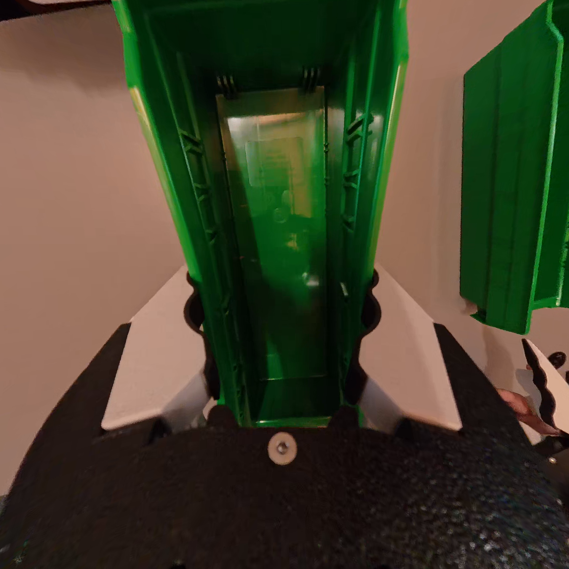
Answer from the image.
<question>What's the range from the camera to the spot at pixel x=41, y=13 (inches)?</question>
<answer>It's roughly 8.9 inches from the lens.</answer>
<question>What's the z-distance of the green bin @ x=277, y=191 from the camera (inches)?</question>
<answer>About 6.7 inches from the camera.</answer>
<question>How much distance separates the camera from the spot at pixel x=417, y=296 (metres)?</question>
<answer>About 0.339 metres.</answer>
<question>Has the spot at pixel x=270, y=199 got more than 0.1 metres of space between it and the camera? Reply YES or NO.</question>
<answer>YES</answer>
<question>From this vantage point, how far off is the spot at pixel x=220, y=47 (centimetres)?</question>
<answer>About 11.8 centimetres.</answer>
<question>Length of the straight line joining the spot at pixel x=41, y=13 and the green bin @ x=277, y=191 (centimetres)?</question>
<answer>Just about 30.1 centimetres.</answer>
